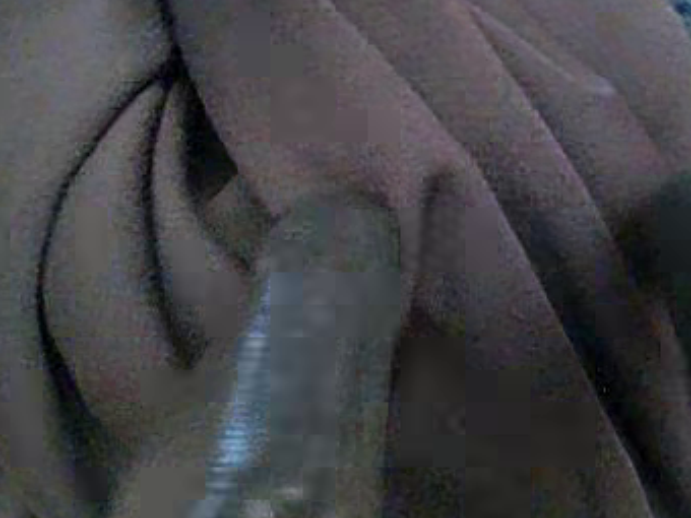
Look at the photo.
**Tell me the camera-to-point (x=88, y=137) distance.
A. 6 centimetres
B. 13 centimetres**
B. 13 centimetres

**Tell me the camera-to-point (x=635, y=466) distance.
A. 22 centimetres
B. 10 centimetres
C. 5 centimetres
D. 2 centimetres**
B. 10 centimetres

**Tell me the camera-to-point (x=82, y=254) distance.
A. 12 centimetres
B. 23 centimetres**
A. 12 centimetres

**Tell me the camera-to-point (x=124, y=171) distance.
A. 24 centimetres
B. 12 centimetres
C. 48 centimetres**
B. 12 centimetres

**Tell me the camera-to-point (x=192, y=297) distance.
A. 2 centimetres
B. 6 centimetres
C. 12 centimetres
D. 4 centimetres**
C. 12 centimetres

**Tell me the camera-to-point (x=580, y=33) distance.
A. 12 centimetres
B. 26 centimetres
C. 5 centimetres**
A. 12 centimetres

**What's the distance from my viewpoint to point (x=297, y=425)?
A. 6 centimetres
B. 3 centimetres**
A. 6 centimetres

